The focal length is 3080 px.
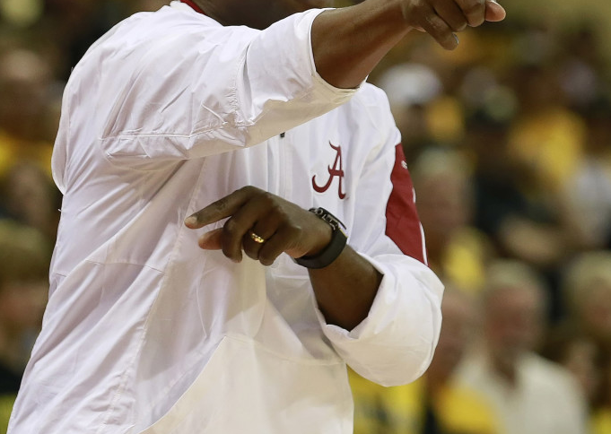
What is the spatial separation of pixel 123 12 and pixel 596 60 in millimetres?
5471

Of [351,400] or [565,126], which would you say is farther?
[565,126]

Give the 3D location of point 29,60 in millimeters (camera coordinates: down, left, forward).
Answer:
(-685, 1210, 13484)

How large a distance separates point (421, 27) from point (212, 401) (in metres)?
0.75

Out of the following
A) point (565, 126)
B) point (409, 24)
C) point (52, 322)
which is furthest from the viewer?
point (565, 126)

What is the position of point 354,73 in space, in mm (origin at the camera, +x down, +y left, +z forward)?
(-181, -62, 3890)

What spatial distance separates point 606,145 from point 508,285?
6.22 metres

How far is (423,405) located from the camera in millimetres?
10550

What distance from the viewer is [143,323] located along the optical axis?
169 inches

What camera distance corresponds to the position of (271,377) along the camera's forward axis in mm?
4401

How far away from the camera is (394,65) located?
18.5 meters

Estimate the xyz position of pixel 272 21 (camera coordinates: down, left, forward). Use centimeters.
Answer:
(-30, 5, 471)

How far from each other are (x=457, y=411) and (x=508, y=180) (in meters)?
5.13

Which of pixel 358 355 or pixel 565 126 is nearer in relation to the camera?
pixel 358 355

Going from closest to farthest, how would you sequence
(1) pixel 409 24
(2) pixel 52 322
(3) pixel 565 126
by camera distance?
1. (1) pixel 409 24
2. (2) pixel 52 322
3. (3) pixel 565 126

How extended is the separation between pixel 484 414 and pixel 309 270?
6.39 metres

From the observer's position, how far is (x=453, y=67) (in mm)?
19422

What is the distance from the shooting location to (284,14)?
15.4 ft

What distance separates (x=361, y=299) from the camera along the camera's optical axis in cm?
444

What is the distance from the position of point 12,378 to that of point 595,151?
886 cm

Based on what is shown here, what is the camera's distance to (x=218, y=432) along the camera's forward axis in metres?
4.25

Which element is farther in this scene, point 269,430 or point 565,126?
point 565,126

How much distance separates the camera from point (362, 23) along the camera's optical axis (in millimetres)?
3819
